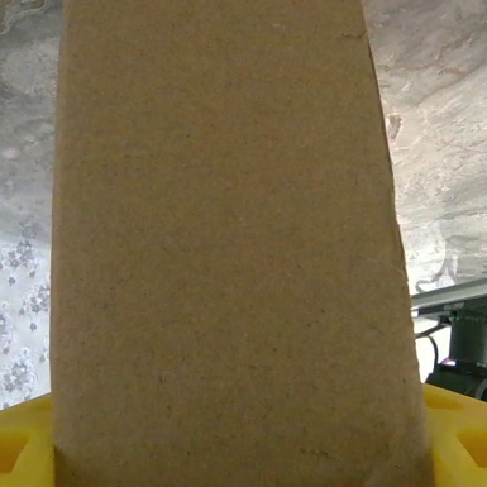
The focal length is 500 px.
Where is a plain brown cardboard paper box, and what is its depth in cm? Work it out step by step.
Position in the image: (237, 378)
Endpoints: (55, 217), (395, 217)
Apparent size = 395 - 55 = 340 px
True size ~ 5.1 cm
Depth = focal length * true size / apparent size = 500 * 5.1 / 340 = 7.5 cm
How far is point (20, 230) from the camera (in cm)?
78.4
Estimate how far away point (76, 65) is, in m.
0.079
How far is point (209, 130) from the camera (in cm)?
7.6
